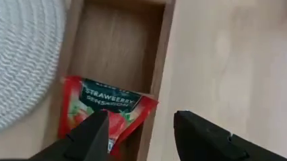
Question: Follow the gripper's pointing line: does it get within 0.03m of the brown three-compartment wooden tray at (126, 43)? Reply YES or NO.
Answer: YES

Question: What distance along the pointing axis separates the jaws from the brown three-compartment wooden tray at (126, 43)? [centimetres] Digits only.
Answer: 10.2

